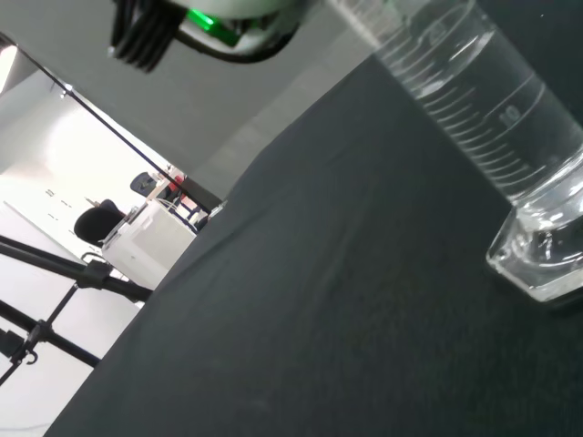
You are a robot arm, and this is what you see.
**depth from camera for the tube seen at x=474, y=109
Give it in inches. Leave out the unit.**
5.6

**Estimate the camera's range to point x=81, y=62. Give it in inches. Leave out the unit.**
79.4

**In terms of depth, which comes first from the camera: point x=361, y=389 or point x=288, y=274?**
point x=361, y=389

